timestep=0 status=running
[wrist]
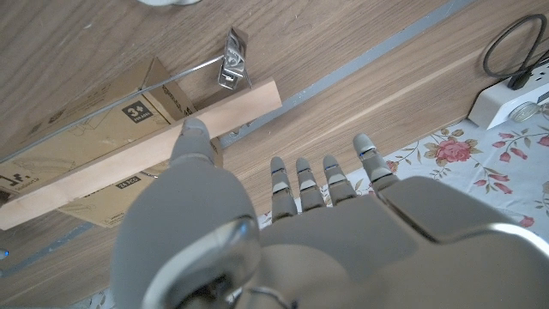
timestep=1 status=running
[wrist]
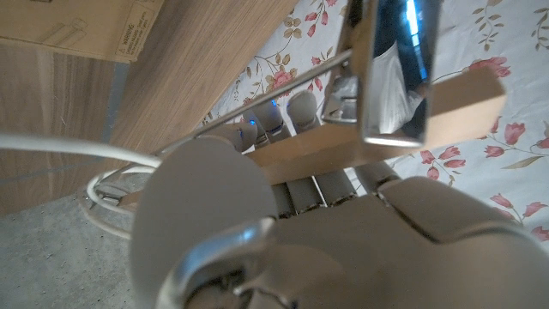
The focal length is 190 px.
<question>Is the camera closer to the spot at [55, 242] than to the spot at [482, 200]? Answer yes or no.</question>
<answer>no</answer>
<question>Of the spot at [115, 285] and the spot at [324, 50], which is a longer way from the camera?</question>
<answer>spot at [115, 285]</answer>
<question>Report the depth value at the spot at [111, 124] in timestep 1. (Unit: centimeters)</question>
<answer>40.1</answer>
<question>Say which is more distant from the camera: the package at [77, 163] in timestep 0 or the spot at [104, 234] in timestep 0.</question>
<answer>spot at [104, 234] in timestep 0</answer>
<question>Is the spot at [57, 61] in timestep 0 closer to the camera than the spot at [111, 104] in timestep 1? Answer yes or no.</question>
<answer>yes</answer>
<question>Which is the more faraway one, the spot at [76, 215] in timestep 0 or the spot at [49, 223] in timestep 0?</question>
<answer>spot at [49, 223] in timestep 0</answer>
